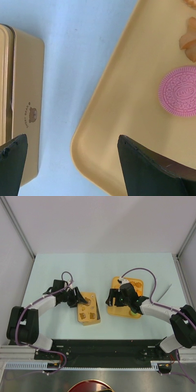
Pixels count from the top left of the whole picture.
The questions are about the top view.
Question: how far ahead of the gripper tips is the small round cookies at (x=186, y=91) along its axis
Use inches. Answer in JSON.
Answer: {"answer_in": 1.6}

Question: how far r the fingers from the flat orange-yellow rectangular tray at (x=120, y=111)
Use inches. Answer in JSON.
Answer: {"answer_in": 2.9}

